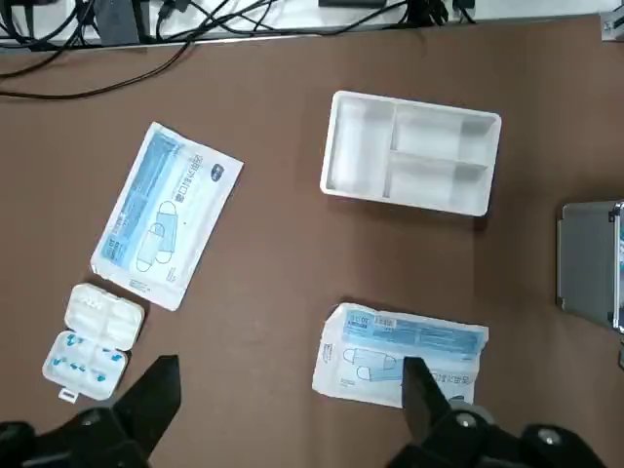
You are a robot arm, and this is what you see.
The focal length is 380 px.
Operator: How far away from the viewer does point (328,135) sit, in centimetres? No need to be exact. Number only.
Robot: 56
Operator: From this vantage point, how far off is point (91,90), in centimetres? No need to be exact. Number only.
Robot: 56
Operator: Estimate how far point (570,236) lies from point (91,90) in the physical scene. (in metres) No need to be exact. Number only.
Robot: 0.73
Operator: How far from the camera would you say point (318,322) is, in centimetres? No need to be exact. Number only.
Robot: 57
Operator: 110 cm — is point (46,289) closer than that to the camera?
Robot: yes
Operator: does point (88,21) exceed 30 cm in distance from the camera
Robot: yes
